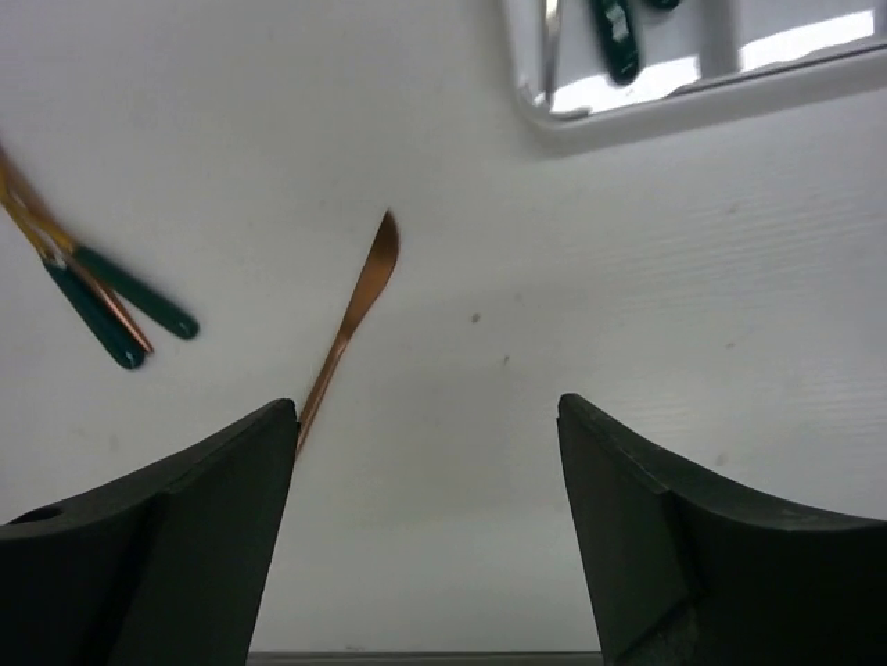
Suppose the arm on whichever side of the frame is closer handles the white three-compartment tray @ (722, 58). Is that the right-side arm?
Yes.

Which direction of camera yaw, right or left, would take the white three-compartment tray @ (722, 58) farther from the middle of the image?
Left.

